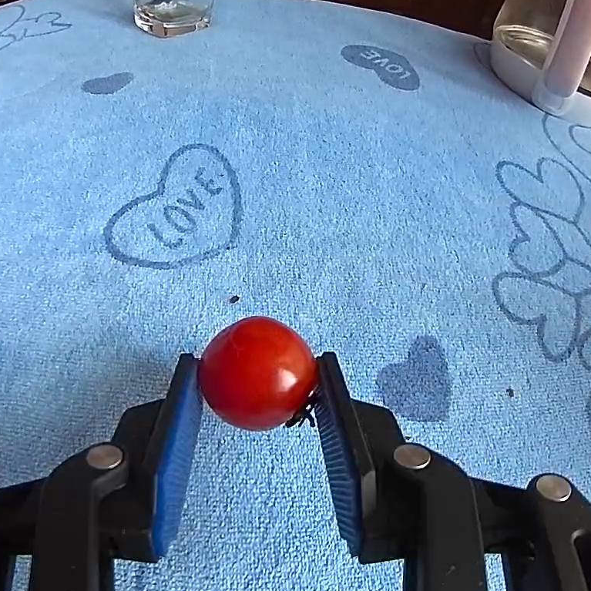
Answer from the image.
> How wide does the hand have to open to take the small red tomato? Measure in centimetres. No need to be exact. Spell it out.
Three centimetres
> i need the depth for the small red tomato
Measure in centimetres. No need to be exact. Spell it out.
Eleven centimetres
